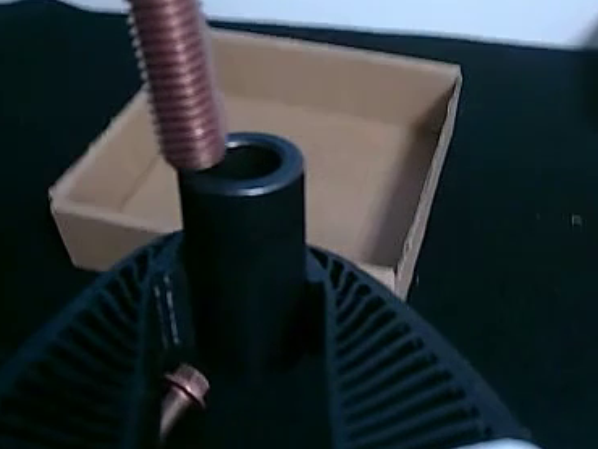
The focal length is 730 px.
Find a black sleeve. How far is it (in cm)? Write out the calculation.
Pixel: (244, 239)
Opposite edges: (238, 133), (256, 373)
Apparent size = sqrt((256 - 238)**2 + (373 - 133)**2) = 241 px
Actual size ~ 3.9 cm
Distance from the camera = focal length * actual size / apparent size = 730 * 3.9 / 241 = 11.8 cm
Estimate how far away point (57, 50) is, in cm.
51.7
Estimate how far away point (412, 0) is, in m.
0.474
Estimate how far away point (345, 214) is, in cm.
36.4
